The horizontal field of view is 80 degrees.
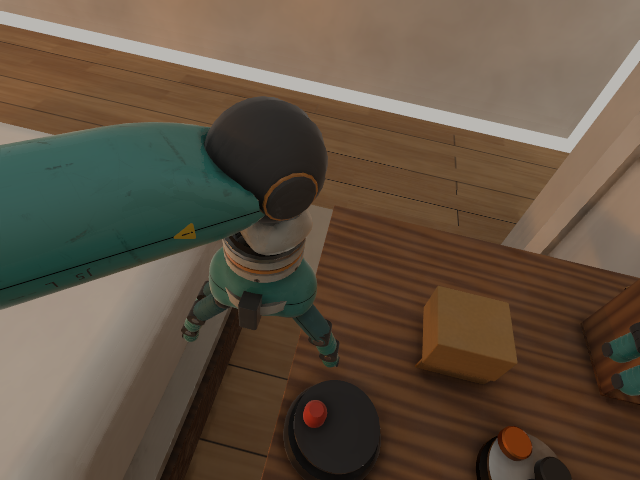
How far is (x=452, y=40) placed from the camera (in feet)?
7.62

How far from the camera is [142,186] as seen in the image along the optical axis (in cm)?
16.8

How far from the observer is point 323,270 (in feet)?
2.07

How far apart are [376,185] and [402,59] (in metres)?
1.00

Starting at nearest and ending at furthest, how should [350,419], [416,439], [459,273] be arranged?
[350,419] → [416,439] → [459,273]

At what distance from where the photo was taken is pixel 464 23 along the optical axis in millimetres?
2243

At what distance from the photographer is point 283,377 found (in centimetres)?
131.1

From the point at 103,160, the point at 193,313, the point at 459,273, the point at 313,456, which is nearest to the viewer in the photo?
the point at 103,160

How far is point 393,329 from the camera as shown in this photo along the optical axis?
0.58 metres

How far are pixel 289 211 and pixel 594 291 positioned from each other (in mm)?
694

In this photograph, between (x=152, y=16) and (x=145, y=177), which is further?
(x=152, y=16)

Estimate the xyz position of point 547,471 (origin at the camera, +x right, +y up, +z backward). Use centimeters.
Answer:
(25.6, -26.0, -42.9)

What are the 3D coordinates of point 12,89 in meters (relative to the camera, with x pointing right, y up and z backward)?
(-1.757, 0.860, -2.182)

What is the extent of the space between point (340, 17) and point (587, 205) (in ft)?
6.21

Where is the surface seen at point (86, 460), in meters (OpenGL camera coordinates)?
(-0.351, -0.331, -0.574)

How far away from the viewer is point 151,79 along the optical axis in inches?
96.01

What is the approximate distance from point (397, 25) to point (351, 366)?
2.36 meters

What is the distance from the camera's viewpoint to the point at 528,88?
2.43 metres

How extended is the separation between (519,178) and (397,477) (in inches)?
86.34

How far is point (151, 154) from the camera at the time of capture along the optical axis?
175 mm

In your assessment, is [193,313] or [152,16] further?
[152,16]

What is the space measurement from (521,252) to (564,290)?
9.5cm

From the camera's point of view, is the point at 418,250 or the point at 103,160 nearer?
the point at 103,160
